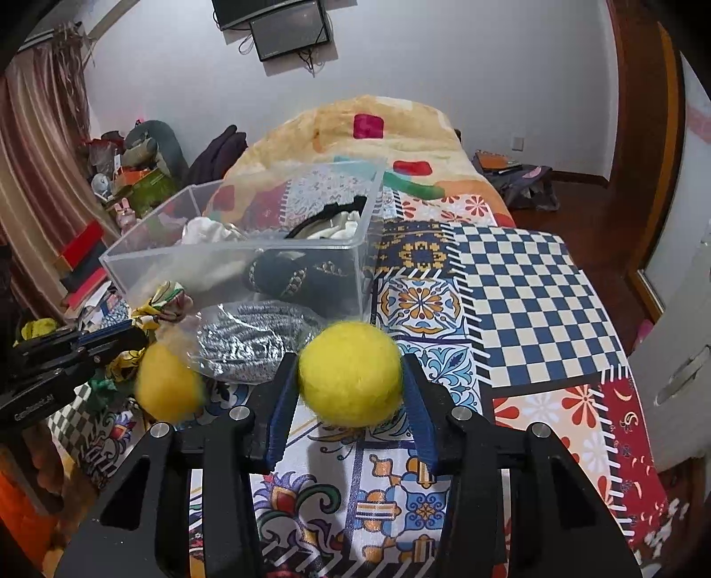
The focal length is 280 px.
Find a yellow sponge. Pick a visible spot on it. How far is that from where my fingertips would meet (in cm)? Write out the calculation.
Where the fingertips would meet: pixel (350, 371), depth ≈ 12.9 cm
Yellow sponge: pixel (349, 368), depth ≈ 10.5 cm
Ahead = object depth - fingertip depth = 10.5 - 12.9 = -2.4 cm
Right of the fingertips ≈ 0.0 cm
Down from the fingertips ≈ -0.8 cm
Distance = sqrt(ahead^2 + right^2 + down^2) = sqrt((-2.4)^2 + 0.0^2 + (-0.8)^2) = 2.5 cm
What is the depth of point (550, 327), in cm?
16.2
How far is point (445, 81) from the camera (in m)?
1.113
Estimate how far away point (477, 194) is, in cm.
40.9
